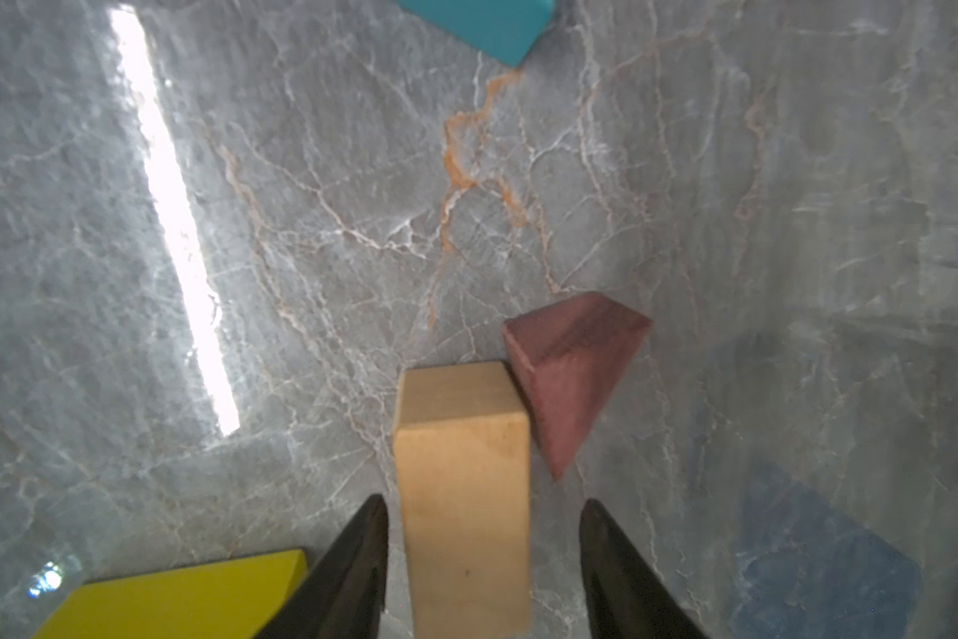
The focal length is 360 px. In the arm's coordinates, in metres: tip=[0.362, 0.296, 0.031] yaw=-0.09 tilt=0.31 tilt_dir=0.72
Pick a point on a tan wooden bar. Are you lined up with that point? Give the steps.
Tan wooden bar: pixel (462, 475)
Where the gripper would land: (481, 521)
Offset right in the picture ≈ -0.007 m
Offset up in the picture ≈ 0.020 m
Picture right, in the arm's axes = (cos(yaw), sin(yaw)) = (cos(-0.09), sin(-0.09)) = (0.996, -0.090)
Picture up, in the arm's axes = (-sin(yaw), cos(yaw)) = (0.090, 0.996)
Move = offset right × picture right + offset up × picture up = -0.007 × (0.996, -0.090) + 0.020 × (0.090, 0.996) = (-0.005, 0.021) m
Goal = tip + move = (0.362, 0.296) + (-0.005, 0.021) = (0.357, 0.317) m
Length of the move = √((-0.005)² + 0.021²) = 0.022 m
Lined up (within 0.02 m)? 0.022 ≥ 0.02, so no
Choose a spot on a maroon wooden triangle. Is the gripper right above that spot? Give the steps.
Maroon wooden triangle: pixel (569, 381)
Where the gripper would land: (481, 521)
Offset right in the picture ≈ 0.017 m
Offset up in the picture ≈ 0.040 m
Picture right, in the arm's axes = (cos(yaw), sin(yaw)) = (cos(-0.09), sin(-0.09)) = (0.996, -0.090)
Picture up, in the arm's axes = (-sin(yaw), cos(yaw)) = (0.090, 0.996)
Move = offset right × picture right + offset up × picture up = 0.017 × (0.996, -0.090) + 0.040 × (0.090, 0.996) = (0.021, 0.038) m
Goal = tip + move = (0.362, 0.296) + (0.021, 0.038) = (0.383, 0.334) m
Length of the move = √(0.021² + 0.038²) = 0.043 m
Lined up (within 0.02 m)? 0.043 ≥ 0.02, so no
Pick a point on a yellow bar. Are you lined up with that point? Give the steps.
Yellow bar: pixel (178, 597)
Where the gripper would land: (481, 521)
Offset right in the picture ≈ -0.080 m
Offset up in the picture ≈ -0.020 m
Picture right, in the arm's axes = (cos(yaw), sin(yaw)) = (cos(-0.09), sin(-0.09)) = (0.996, -0.090)
Picture up, in the arm's axes = (-sin(yaw), cos(yaw)) = (0.090, 0.996)
Move = offset right × picture right + offset up × picture up = -0.080 × (0.996, -0.090) + (-0.020) × (0.090, 0.996) = (-0.081, -0.013) m
Goal = tip + move = (0.362, 0.296) + (-0.081, -0.013) = (0.281, 0.283) m
Length of the move = √((-0.081)² + (-0.013)²) = 0.082 m
Lined up (within 0.02 m)? 0.082 ≥ 0.02, so no
